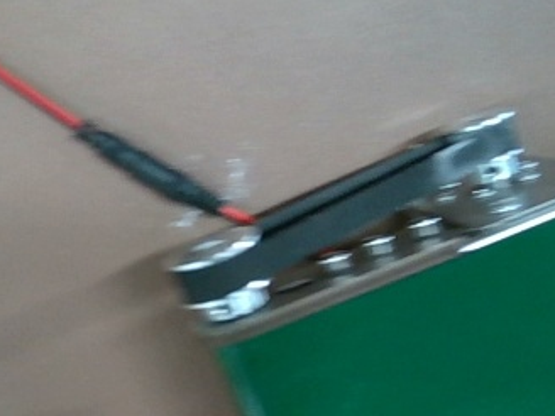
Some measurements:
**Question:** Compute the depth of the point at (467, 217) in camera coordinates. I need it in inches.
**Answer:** 8.4 in

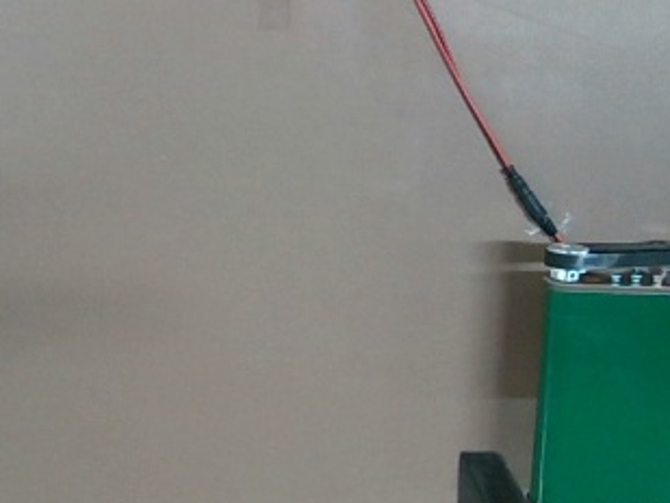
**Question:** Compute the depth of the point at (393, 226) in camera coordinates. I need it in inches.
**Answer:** 24.0 in

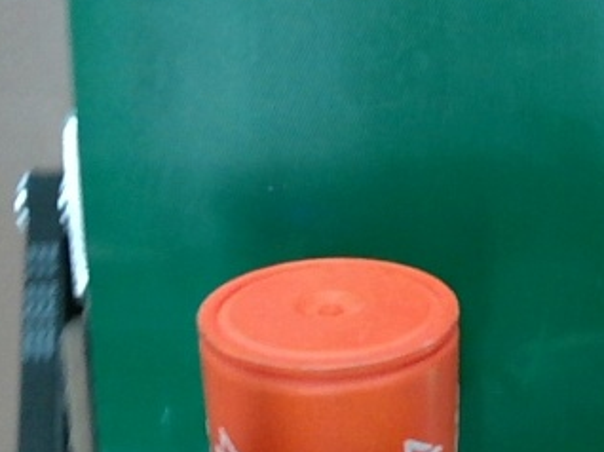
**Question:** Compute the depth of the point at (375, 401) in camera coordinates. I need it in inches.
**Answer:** 4.2 in

